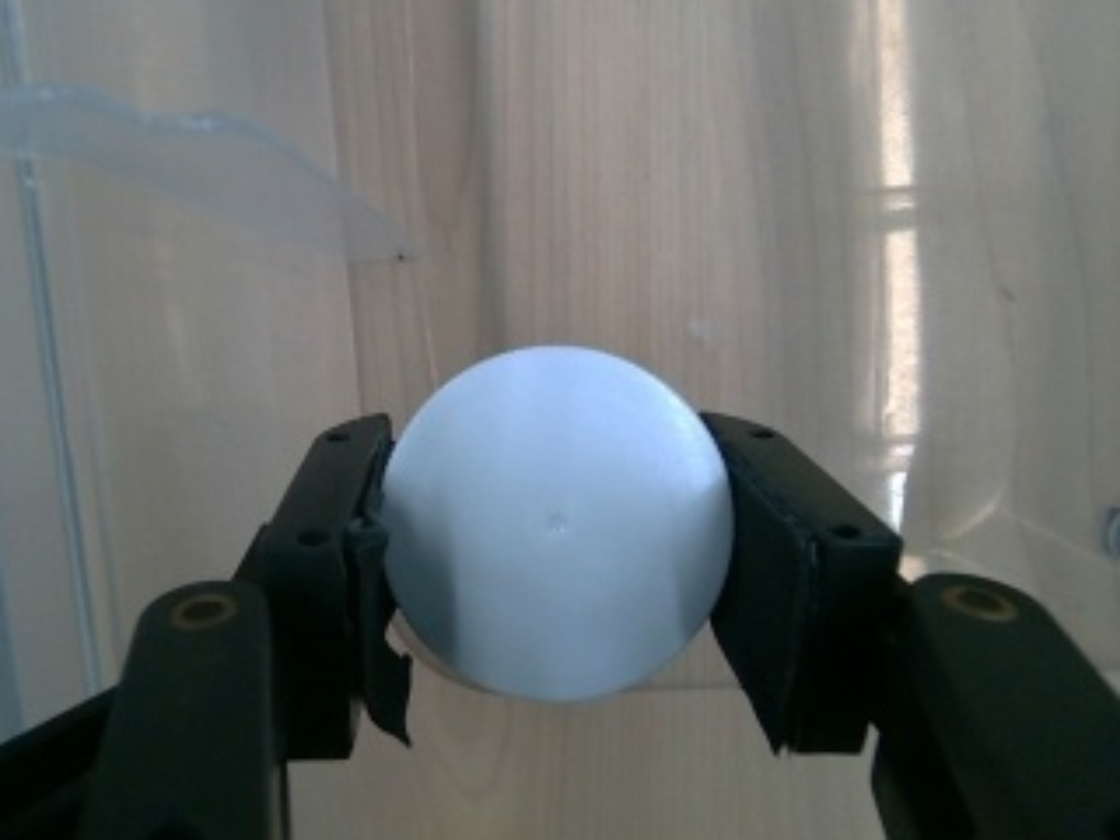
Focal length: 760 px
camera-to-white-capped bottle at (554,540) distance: 8 centimetres
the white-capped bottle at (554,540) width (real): 4 centimetres
